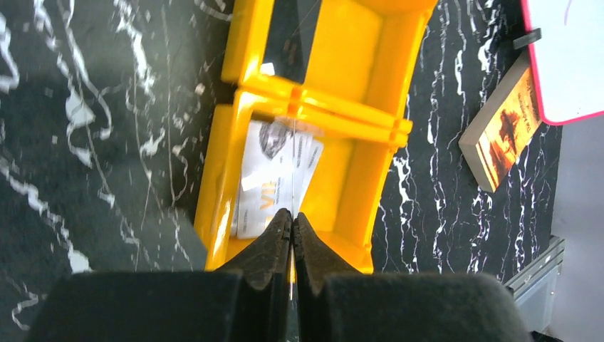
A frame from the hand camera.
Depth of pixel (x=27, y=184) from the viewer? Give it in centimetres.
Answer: 19.3
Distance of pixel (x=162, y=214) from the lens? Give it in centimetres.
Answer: 23.8
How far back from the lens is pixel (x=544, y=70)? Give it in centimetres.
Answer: 39.9
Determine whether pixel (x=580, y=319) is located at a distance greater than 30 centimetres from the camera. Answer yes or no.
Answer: yes
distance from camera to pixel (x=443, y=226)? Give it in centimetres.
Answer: 42.6
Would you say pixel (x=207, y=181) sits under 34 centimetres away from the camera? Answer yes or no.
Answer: yes
